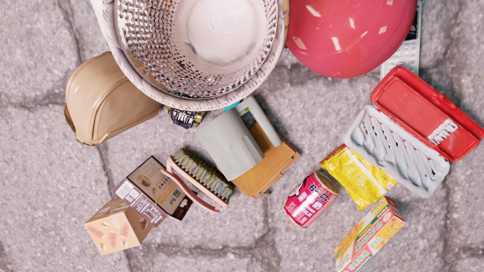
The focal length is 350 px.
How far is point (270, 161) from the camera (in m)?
0.640
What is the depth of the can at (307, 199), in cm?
64.6
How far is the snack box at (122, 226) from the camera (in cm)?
71.3
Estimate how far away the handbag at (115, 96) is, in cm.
57.1
